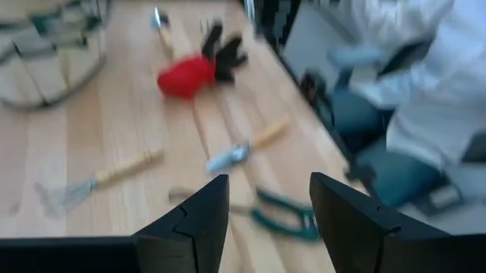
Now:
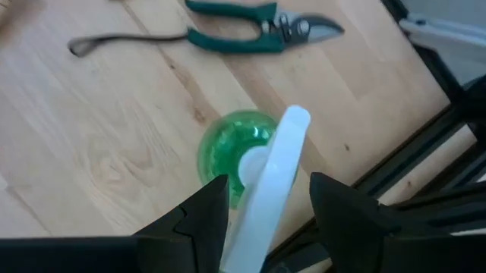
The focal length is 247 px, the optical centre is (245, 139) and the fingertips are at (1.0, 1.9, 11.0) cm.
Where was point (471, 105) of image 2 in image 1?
out of view
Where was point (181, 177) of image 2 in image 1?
out of view
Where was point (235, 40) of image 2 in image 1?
[283, 225]
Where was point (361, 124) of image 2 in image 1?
out of view
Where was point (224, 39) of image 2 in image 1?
[276, 222]
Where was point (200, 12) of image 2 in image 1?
[264, 198]
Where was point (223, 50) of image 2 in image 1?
[275, 229]
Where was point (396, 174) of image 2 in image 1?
out of view
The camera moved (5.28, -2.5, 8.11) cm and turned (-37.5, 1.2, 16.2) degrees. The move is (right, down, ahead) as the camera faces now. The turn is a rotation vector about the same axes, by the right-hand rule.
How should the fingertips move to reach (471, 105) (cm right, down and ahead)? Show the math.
In image 1: out of view, so can't triangulate
Estimated depth ≈ 24.2 cm
Right of the camera ≈ 22.6 cm
Down from the camera ≈ -3.4 cm
From the fingertips = (right, down, depth) - fingertips = (22.6, -3.4, 24.2) - (1.0, 1.9, 11.0) = (21.6, -5.3, 13.2) cm
Between the fingers? no
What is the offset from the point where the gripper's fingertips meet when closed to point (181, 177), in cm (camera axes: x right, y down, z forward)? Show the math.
In image 1: out of view, so can't triangulate
Estimated depth ≈ 24.1 cm
Right of the camera = (x - centre x) × depth / focal length = (181 - 245) × 24.1 / 247 = -6.2 cm
Down from the camera = (y - centre y) × depth / focal length = (177 - 139) × 24.1 / 247 = 3.7 cm
From the fingertips = (right, down, depth) - fingertips = (-6.2, 3.7, 24.1) - (1.0, 1.9, 11.0) = (-7.2, 1.8, 13.1) cm
Between the fingers? no
